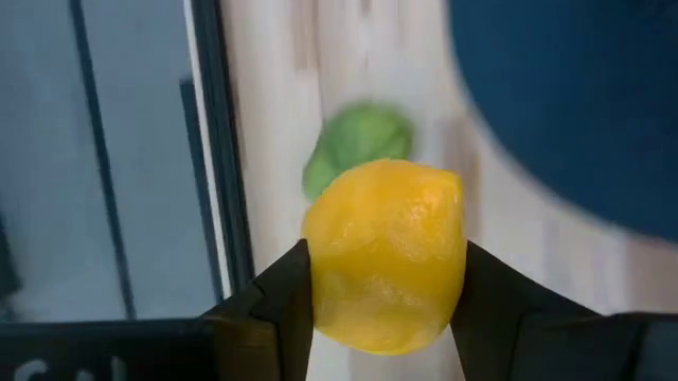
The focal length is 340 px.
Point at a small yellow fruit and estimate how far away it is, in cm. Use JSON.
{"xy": [382, 229], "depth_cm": 8.5}
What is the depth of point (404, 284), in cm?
8.6
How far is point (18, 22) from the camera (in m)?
1.703
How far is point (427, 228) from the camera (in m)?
0.084
